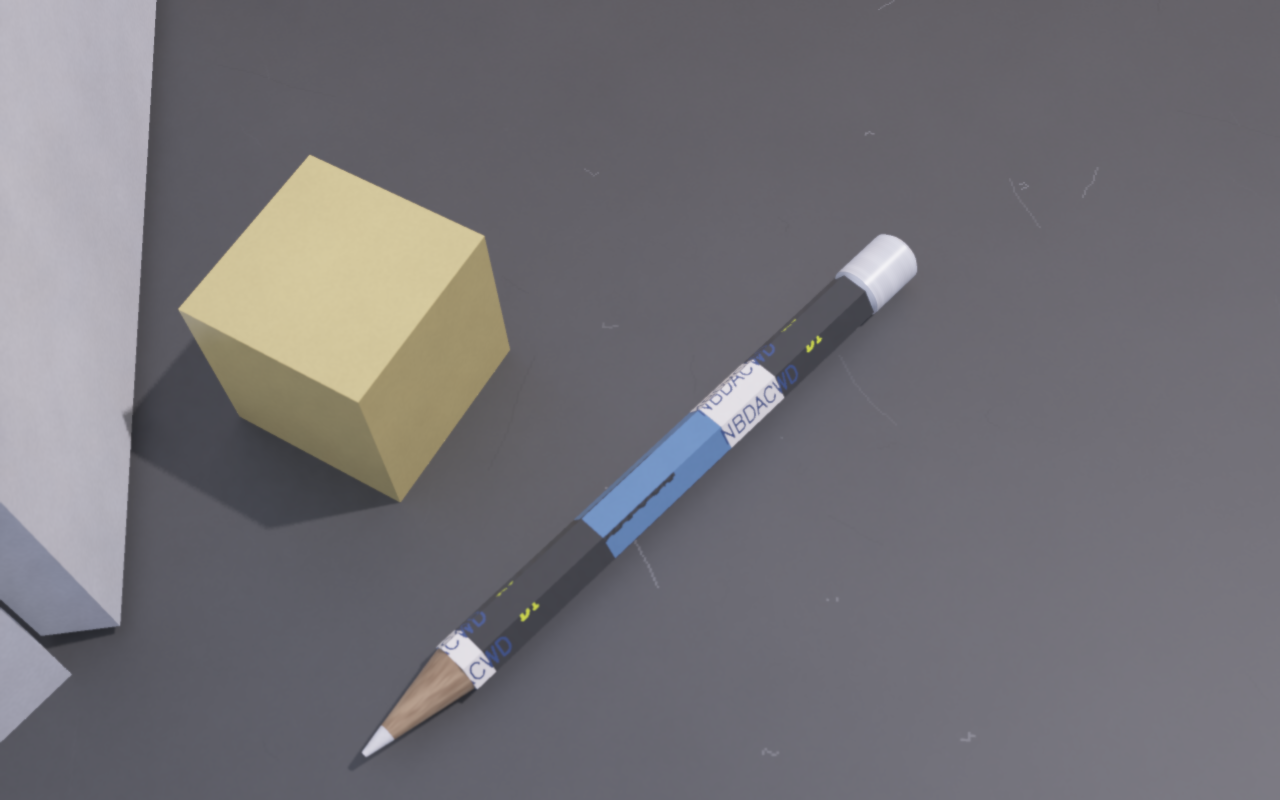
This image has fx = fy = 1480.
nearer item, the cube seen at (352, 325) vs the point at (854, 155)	The cube seen at (352, 325)
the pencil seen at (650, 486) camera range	26.5 cm
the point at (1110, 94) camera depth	31.8 cm
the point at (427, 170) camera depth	31.5 cm
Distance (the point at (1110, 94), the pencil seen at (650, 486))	13.8 cm
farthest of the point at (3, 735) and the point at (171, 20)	The point at (171, 20)
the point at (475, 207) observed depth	31.0 cm
